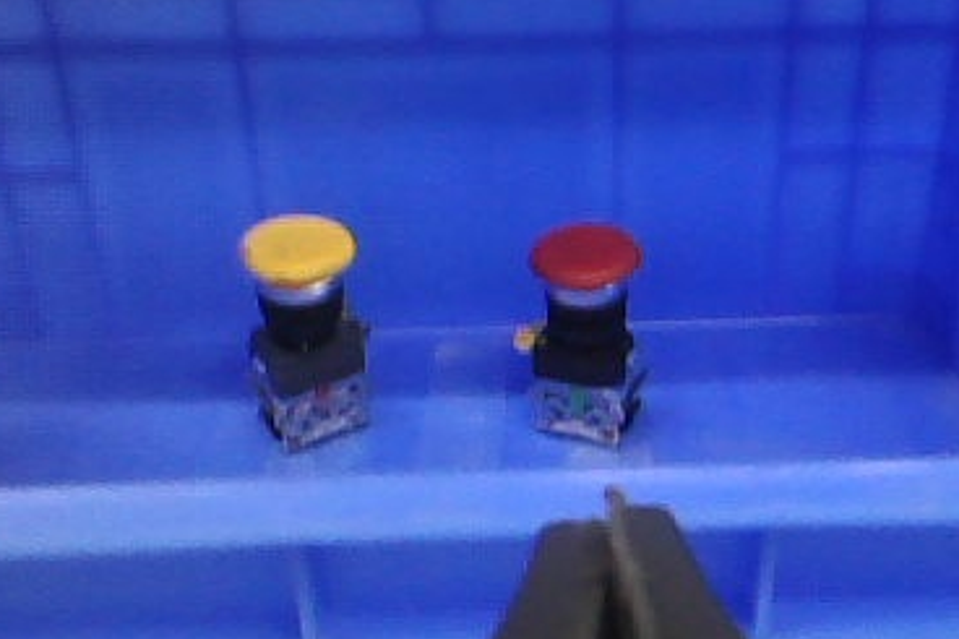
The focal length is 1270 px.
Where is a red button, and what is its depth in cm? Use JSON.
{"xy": [587, 259], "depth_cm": 42.5}
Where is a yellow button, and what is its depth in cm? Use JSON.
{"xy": [300, 254], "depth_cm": 42.3}
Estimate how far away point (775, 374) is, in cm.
48.6
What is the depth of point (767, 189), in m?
0.49
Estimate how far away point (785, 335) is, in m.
0.51
